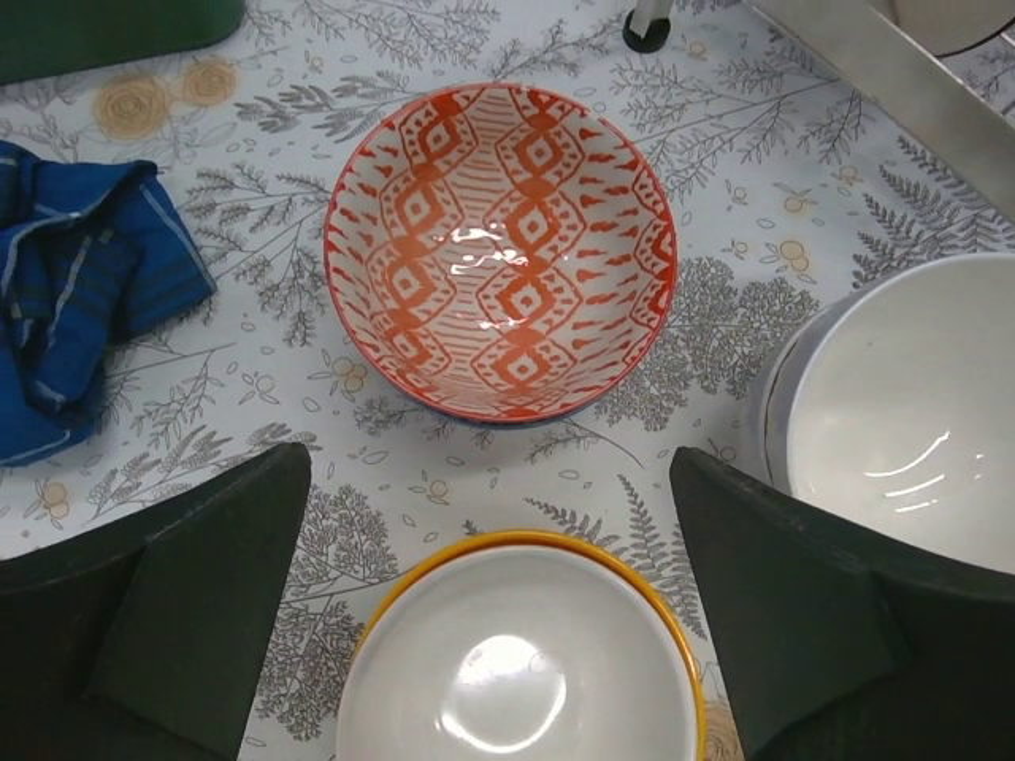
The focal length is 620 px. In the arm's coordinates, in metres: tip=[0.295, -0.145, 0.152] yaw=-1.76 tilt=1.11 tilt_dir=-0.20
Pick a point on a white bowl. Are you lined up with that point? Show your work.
White bowl: at (519, 650)
Where the gripper would land, going straight down: (485, 494)
Gap right in the image: about 0.014 m
Gap up in the image: about -0.061 m
Image right, in the arm's axes = (cos(yaw), sin(yaw)) = (cos(-1.76), sin(-1.76)) = (-0.188, -0.982)
Image up, in the arm's axes = (-sin(yaw), cos(yaw)) = (0.982, -0.188)
Move = gap right * image right + gap up * image up = 0.014 * (-0.188, -0.982) + (-0.061) * (0.982, -0.188) = (-0.063, -0.002) m
New position = tip + move = (0.295, -0.145) + (-0.063, -0.002) = (0.232, -0.147) m
Distance to move = sqrt((-0.063)^2 + (-0.002)^2) = 0.063 m
Lined up (within 0.02 m)? 0.063 >= 0.02, so no
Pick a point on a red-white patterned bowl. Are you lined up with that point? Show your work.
Red-white patterned bowl: at (501, 237)
Where the gripper would land, going straight down: (485, 494)
Gap right in the image: about 0.004 m
Gap up in the image: about 0.100 m
Image right, in the arm's axes = (cos(yaw), sin(yaw)) = (cos(-1.76), sin(-1.76)) = (-0.188, -0.982)
Image up, in the arm's axes = (-sin(yaw), cos(yaw)) = (0.982, -0.188)
Move = gap right * image right + gap up * image up = 0.004 * (-0.188, -0.982) + 0.100 * (0.982, -0.188) = (0.097, -0.023) m
New position = tip + move = (0.295, -0.145) + (0.097, -0.023) = (0.392, -0.168) m
Distance to move = sqrt(0.097^2 + (-0.023)^2) = 0.100 m
Lined up (within 0.02 m)? 0.100 >= 0.02, so no
